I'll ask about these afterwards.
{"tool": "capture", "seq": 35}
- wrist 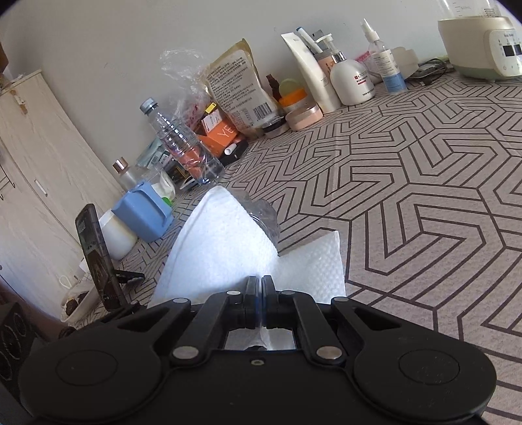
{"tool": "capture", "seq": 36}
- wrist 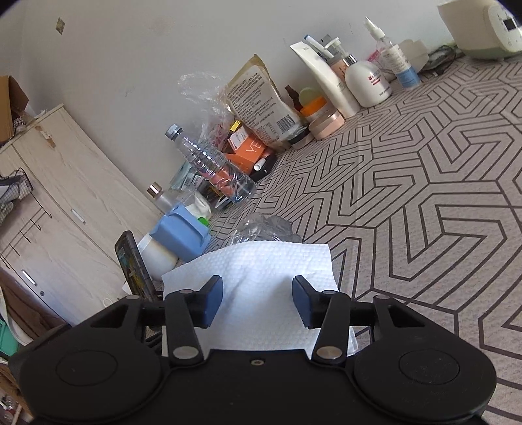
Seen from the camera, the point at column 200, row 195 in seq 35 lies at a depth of 482 mm.
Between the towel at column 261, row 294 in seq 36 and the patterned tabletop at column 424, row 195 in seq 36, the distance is 150 mm.
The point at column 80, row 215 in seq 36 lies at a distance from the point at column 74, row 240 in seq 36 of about 124 mm.
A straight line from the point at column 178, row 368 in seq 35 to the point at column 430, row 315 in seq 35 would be 122 mm long.
